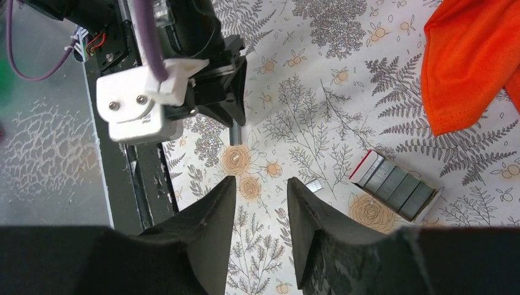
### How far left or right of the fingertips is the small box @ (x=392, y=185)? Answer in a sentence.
Laterally, the small box @ (x=392, y=185) lies away from the gripper tips by 0.129 m to the right.

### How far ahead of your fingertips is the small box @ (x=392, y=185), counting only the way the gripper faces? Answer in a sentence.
For the fingertips to be even with the small box @ (x=392, y=185), the arm must advance 0.059 m.

